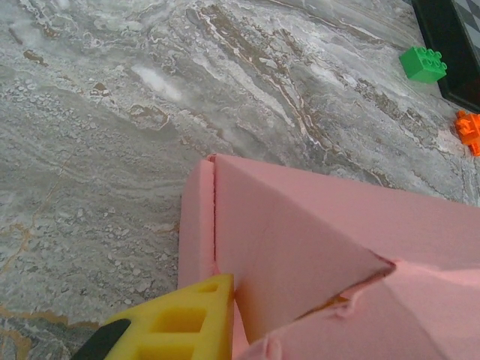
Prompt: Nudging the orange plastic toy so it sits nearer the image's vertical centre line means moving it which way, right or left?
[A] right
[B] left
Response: B

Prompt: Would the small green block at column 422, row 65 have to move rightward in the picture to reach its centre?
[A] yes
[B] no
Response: B

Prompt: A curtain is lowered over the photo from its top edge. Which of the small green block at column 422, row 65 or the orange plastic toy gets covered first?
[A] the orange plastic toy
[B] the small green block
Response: B

